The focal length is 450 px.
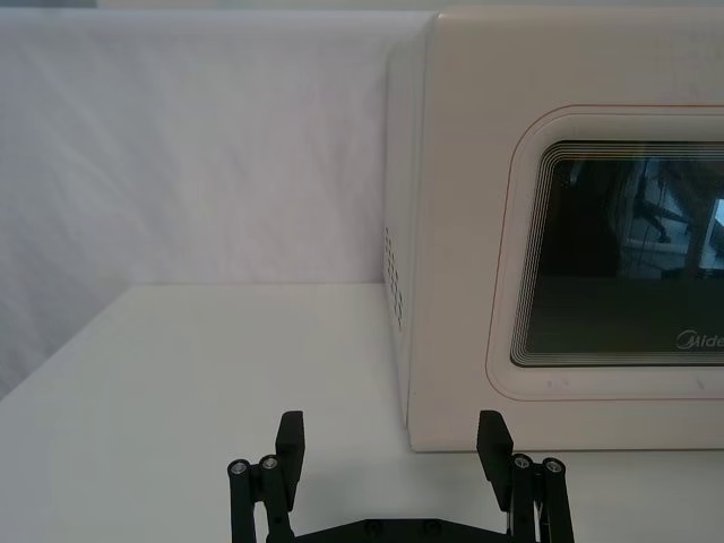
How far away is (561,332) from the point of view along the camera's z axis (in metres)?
0.245

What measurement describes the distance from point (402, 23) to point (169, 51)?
0.756 feet

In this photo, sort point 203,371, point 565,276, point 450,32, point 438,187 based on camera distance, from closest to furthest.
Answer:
point 450,32
point 438,187
point 565,276
point 203,371

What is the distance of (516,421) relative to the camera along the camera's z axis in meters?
0.266

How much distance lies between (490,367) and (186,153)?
0.387m

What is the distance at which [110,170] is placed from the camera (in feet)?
1.565

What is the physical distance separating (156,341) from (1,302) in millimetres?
264

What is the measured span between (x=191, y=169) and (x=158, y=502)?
13.24 inches

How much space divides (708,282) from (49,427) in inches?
16.67

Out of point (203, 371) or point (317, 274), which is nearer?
point (203, 371)

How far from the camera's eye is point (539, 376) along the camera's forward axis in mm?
253

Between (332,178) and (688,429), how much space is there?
0.377 m

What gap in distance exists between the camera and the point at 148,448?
11.72 inches

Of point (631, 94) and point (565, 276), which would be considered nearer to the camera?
point (631, 94)

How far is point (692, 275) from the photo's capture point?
0.235 metres

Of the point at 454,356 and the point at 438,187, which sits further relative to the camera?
the point at 454,356

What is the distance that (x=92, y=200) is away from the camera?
48.8 cm

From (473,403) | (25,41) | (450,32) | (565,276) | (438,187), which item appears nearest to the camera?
(450,32)

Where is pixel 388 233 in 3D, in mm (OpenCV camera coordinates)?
(23, -40, 468)

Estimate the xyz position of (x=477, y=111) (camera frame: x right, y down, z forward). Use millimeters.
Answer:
(49, -70, 195)

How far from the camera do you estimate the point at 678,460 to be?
0.276m

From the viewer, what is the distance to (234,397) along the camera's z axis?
34.8 centimetres

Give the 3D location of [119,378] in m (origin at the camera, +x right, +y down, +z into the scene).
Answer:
(-0.201, 0.087, 0.363)
